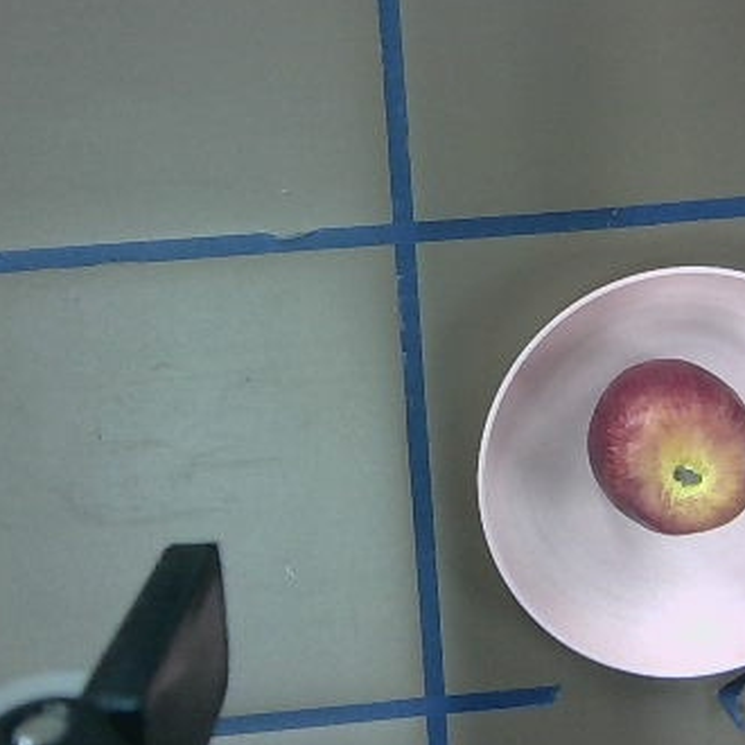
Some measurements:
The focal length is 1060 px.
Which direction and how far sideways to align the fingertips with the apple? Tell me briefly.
It comes to 70 mm right.
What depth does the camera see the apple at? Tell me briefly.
That's 439 mm.
